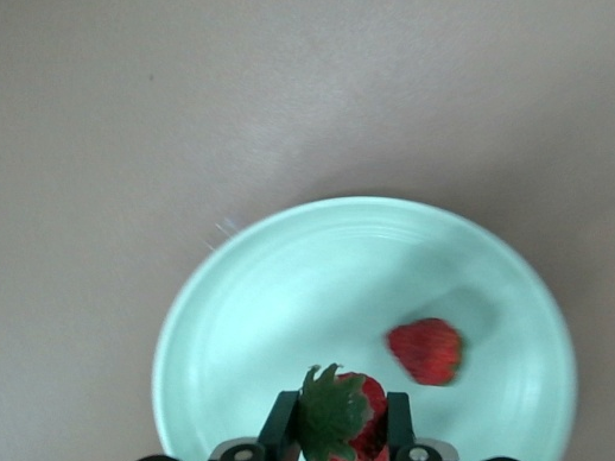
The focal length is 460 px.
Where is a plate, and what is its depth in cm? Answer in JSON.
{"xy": [308, 290], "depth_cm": 22.3}
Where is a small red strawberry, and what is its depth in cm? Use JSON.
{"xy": [426, 346], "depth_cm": 21.0}
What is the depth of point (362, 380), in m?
0.149
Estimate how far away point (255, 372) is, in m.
0.228
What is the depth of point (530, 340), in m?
0.222
